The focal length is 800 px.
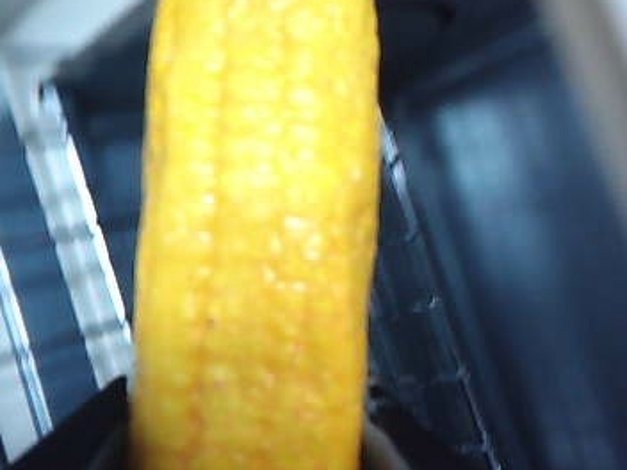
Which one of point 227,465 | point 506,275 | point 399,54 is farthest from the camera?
point 506,275

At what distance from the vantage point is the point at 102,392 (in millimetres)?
118

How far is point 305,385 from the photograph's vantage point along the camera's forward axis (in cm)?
10.0

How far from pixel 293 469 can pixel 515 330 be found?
281 millimetres

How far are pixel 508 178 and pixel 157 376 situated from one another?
0.901 ft

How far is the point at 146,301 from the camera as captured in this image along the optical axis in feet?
0.340

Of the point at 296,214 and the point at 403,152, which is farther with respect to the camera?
the point at 403,152

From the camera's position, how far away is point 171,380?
99 millimetres

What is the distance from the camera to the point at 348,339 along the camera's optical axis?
0.104m

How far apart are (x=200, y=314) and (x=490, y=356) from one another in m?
0.294

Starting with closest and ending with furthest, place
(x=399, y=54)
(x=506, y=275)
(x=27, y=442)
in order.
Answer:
(x=27, y=442) → (x=399, y=54) → (x=506, y=275)

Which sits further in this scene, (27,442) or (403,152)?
(403,152)

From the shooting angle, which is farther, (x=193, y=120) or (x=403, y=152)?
(x=403, y=152)

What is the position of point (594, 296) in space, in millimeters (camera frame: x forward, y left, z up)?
(344, -115, -25)

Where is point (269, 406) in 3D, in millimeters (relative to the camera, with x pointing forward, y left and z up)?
(99, 5, -21)

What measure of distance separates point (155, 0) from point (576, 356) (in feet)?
0.816

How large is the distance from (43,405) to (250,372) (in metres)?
0.158

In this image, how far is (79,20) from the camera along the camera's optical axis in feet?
0.650

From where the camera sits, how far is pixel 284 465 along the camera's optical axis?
0.098 meters

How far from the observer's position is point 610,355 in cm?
34.5

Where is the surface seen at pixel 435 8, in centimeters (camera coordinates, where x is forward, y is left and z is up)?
(27.5, -4.1, 7.6)

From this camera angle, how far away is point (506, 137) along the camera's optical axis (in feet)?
1.140

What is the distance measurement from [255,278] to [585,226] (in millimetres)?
267
